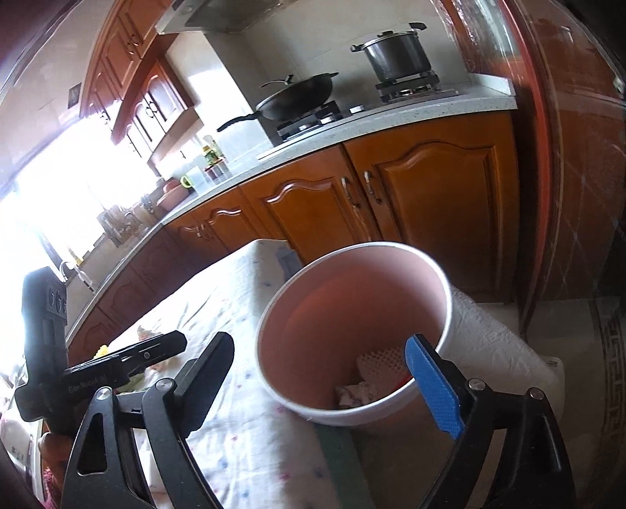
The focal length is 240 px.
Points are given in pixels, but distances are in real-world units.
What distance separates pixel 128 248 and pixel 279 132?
4.869 feet

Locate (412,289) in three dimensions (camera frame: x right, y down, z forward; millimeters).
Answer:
(114, 25, 276)

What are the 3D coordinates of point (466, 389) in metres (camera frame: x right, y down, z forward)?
(0.053, 0.043, 0.065)

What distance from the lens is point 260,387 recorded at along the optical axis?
222mm

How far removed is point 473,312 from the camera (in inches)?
15.01

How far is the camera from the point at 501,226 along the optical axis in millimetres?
533

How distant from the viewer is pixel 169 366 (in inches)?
12.63

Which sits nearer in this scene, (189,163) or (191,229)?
(191,229)

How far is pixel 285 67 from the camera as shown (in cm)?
87.5

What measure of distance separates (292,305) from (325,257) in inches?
2.88

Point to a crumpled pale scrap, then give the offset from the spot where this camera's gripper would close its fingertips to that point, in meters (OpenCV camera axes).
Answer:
(354, 391), offset (0.052, 0.141, 0.184)

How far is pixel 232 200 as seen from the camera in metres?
0.92

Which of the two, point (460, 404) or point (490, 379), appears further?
point (490, 379)

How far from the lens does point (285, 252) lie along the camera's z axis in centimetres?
56.0

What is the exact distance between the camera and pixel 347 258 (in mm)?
300

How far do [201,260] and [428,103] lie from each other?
1.48 m

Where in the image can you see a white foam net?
(377, 361)

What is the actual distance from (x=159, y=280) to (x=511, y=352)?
5.688ft

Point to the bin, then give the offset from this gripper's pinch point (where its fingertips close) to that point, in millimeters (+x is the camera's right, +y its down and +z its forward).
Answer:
[352,309], offset (48, 22, 211)

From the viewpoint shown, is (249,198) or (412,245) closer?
(412,245)
